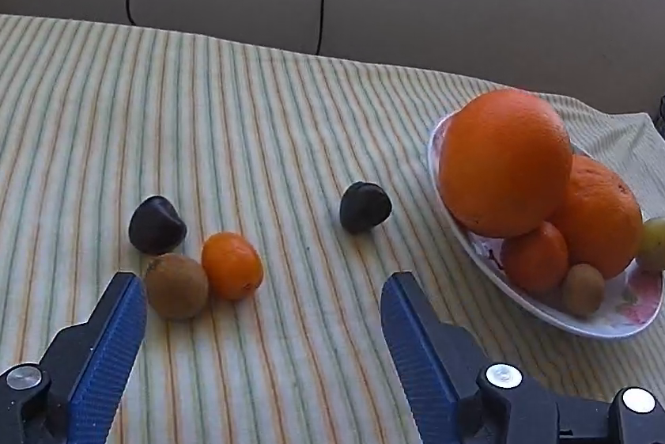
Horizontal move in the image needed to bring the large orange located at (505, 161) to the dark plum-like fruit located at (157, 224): left.
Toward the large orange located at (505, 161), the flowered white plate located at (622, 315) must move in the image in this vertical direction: up.
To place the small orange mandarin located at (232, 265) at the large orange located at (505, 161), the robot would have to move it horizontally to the right in the image.
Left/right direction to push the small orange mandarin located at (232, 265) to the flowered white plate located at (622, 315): right.
